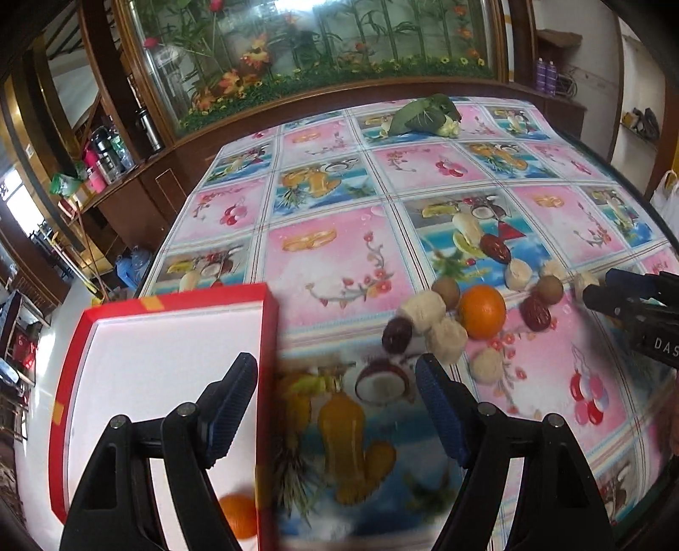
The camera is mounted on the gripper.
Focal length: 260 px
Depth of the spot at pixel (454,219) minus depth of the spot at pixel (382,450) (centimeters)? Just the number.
10.3
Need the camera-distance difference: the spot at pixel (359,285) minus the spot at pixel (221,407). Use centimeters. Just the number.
13.0
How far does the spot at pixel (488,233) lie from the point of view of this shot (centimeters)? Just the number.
21.1
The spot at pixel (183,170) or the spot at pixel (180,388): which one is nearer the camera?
spot at pixel (180,388)
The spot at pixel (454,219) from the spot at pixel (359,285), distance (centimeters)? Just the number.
11.8
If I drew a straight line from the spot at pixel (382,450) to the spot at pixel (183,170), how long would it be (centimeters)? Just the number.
149.8
